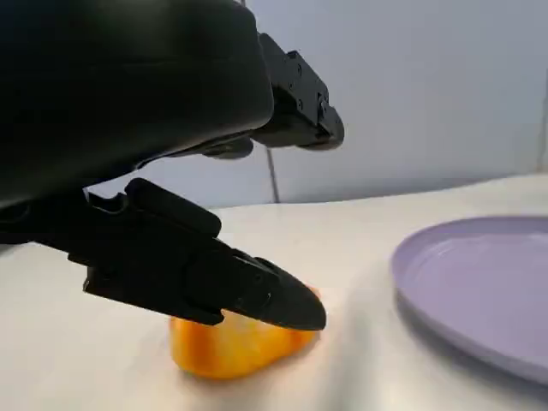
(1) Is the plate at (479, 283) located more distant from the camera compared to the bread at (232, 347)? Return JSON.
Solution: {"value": true}
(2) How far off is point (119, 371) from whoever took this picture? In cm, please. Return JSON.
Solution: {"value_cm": 22.8}
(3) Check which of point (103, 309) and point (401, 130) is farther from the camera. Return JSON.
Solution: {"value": "point (401, 130)"}
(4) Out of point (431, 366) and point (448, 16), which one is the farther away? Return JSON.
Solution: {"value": "point (448, 16)"}
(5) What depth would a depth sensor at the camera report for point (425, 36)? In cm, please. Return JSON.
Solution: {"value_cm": 43.6}
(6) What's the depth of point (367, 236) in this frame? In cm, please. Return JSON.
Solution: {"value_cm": 38.5}
